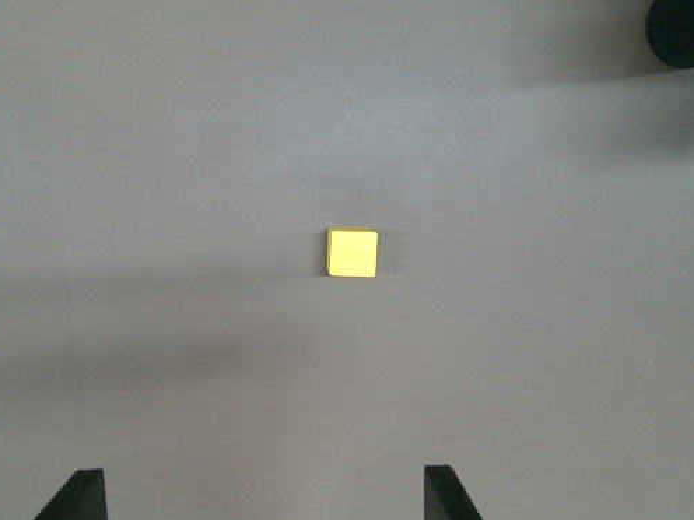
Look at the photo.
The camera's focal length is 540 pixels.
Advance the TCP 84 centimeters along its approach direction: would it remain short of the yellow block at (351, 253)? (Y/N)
N

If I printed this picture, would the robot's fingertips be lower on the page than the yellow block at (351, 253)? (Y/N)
Y

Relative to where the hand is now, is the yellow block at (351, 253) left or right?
right

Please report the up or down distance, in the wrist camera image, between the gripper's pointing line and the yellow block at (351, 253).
up by 3.9 centimeters

